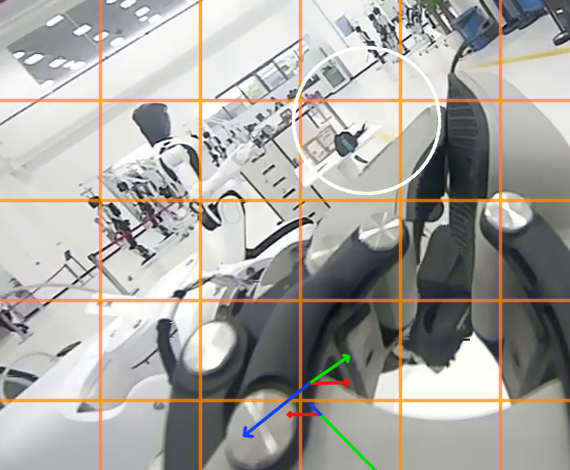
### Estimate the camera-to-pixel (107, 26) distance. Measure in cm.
672cm

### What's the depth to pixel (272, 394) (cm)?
7cm

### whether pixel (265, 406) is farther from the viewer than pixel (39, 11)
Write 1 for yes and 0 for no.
0

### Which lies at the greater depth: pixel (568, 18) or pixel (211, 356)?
Pixel (568, 18)

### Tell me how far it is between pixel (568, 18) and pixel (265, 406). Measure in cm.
424cm

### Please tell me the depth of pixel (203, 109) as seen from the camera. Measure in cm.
677cm

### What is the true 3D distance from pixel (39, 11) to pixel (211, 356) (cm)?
783cm

